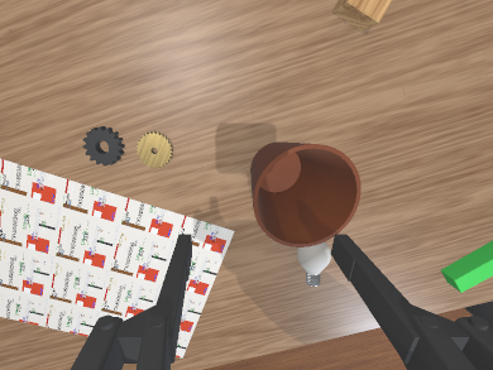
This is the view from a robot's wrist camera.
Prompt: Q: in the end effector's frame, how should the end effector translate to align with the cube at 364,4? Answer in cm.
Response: Right 9.1 cm / up 12.4 cm.

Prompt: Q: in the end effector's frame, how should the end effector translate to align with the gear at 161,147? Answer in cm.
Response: Left 7.7 cm / up 1.4 cm.

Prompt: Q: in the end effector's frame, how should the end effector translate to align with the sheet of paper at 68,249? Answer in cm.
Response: Left 19.5 cm / down 10.2 cm.

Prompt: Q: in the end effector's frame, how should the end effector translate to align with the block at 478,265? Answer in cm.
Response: Right 28.0 cm / down 11.9 cm.

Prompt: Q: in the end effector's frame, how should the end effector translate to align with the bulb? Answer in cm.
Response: Right 8.1 cm / down 10.1 cm.

